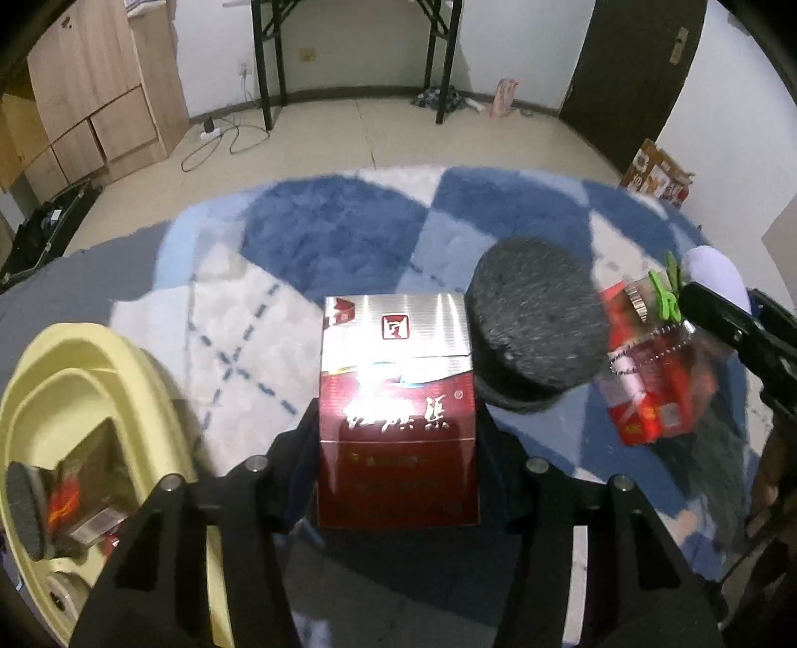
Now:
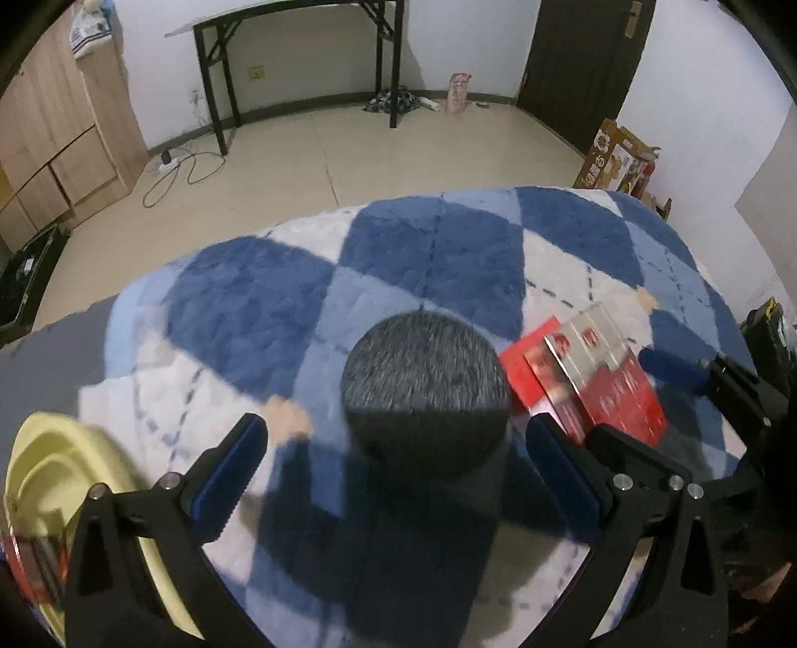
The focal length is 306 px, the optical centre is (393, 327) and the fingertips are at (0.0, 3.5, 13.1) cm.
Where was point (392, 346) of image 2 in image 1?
[518, 259]
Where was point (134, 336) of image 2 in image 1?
[197, 247]
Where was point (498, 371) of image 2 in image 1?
[598, 302]
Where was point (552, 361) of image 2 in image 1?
[631, 311]
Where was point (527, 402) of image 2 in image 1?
[612, 343]
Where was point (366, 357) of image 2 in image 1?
[495, 265]
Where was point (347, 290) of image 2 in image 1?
[442, 230]
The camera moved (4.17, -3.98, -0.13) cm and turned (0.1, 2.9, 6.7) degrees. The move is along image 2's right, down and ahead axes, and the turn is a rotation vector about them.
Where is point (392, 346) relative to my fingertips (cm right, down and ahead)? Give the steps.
Same point in image 1: (518, 259)
Lens distortion: too large to triangulate
Depth ≈ 11.6 cm
Right of the camera = (x − centre x) × depth ÷ focal length = (392 − 393) × 11.6 ÷ 306 = 0.0 cm
Down from the camera = (y − centre y) × depth ÷ focal length = (346 − 327) × 11.6 ÷ 306 = 0.7 cm
Offset = (right, down, depth) − fingertips = (0.0, 0.7, 11.6) − (0.0, 3.5, 13.1) = (0.0, -2.8, -1.5) cm
Would the fingertips close on that exact spot? no
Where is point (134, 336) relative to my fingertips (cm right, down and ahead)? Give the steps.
Same point in image 1: (197, 247)
Lens distortion: too large to triangulate
Depth ≈ 15.5 cm
Right of the camera ≈ -17.9 cm
Down from the camera ≈ 0.6 cm
Offset = (right, down, depth) − fingertips = (-17.9, 0.6, 15.5) − (0.0, 3.5, 13.1) = (-17.9, -2.9, 2.4) cm
Would the fingertips close on that exact spot? no
